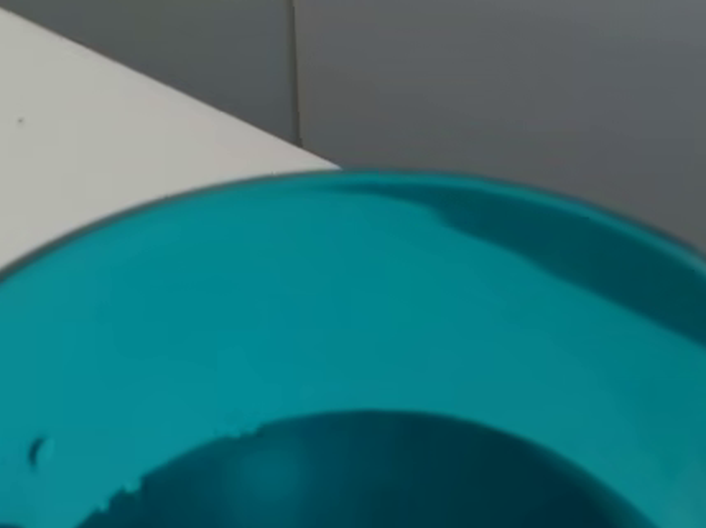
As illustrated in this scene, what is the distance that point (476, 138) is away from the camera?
41.0 cm

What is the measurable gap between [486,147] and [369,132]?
0.196 ft

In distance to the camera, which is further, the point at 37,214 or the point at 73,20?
the point at 73,20

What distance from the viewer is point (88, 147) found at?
1.053 ft

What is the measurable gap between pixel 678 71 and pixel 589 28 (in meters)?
0.035

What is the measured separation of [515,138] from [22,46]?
0.621 ft

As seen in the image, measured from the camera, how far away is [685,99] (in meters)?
0.348

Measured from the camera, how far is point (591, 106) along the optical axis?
1.216 ft

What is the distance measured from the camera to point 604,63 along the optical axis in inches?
14.13

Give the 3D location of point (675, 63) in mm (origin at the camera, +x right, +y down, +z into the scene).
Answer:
(110, -68, 344)

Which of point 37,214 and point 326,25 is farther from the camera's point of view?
point 326,25

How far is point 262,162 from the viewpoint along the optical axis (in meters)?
0.313

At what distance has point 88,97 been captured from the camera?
0.346 metres

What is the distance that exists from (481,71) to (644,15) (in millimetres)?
71

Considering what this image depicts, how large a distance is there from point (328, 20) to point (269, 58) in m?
0.045

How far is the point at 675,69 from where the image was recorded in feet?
1.130

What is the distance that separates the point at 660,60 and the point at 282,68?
0.589 feet

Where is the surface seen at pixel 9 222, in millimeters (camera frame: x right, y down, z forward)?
(-97, -11, 288)

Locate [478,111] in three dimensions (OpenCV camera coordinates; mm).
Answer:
(50, -61, 403)

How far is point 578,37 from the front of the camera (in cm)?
36.0
